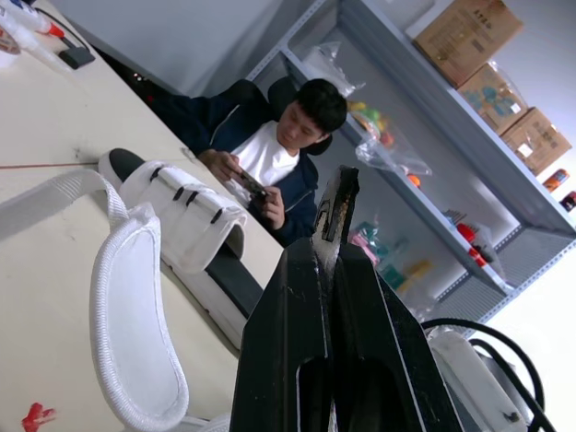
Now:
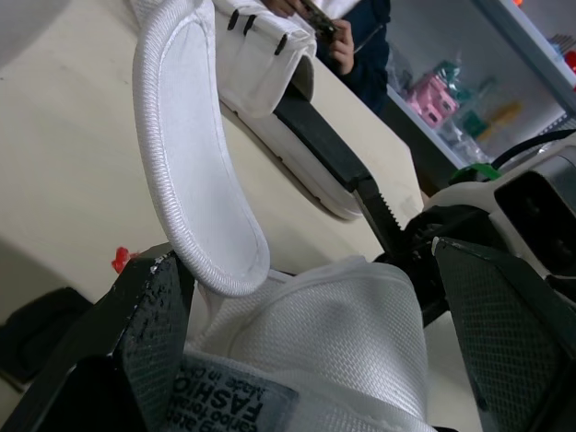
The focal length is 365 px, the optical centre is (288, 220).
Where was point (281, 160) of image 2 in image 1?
[208, 313]
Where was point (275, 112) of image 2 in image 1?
[206, 270]
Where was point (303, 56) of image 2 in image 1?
[235, 225]
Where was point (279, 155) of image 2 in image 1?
[207, 308]
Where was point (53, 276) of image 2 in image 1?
out of view
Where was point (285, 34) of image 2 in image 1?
[220, 208]
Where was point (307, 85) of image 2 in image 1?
[238, 246]
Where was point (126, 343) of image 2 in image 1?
on the gripper
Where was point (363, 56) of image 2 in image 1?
[293, 214]
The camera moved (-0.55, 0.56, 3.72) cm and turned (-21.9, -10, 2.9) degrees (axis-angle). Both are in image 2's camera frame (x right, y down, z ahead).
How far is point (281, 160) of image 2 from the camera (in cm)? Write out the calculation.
Match in image 1: (208, 313)
Lens distortion: small
With the camera's turn undone = (208, 313) rotated by (21.9, 10, -2.9) degrees = (276, 173)
Disparity in y = 173 − 160 = 13 px
Pixels from centre = 173 − 220 = -47 px
Depth = (focal length × move down − pixels from centre × move ahead) / disparity = (365 × 0.56 − (-47) × 3.72) / 13 = (204.4 − (-174.84)) / 13 = 379.24 / 13 = 29.2 cm
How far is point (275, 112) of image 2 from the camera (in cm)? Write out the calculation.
Match in image 1: (206, 270)
Lens distortion: small
With the camera's turn undone = (206, 270) rotated by (21.9, 10, -2.9) degrees = (270, 131)
Disparity in y = 131 − 112 = 19 px
Pixels from centre = 131 − 220 = -89 px
Depth = (focal length × move down − pixels from centre × move ahead) / disparity = (365 × 0.56 − (-89) × 3.72) / 19 = (204.4 − (-331.08)) / 19 = 535.48 / 19 = 28.2 cm
